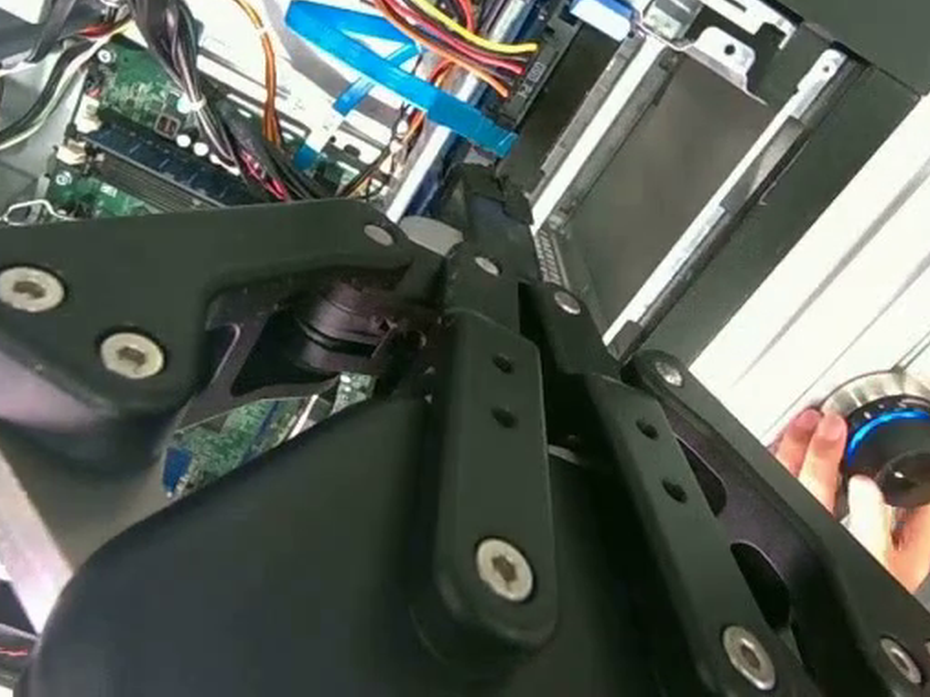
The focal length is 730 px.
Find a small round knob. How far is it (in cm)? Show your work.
Pixel: (896, 447)
Opposite edges: (873, 371), (909, 507)
Size in the image = √((909 − 873)² + (507 − 371)²) = 141 px
True size ≈ 7.8 cm
Distance from the camera = focal length × true size / size in the image = 730 × 7.8 / 141 = 40.4 cm
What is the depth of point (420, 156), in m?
0.23
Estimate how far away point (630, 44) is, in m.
0.21
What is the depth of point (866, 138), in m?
0.19
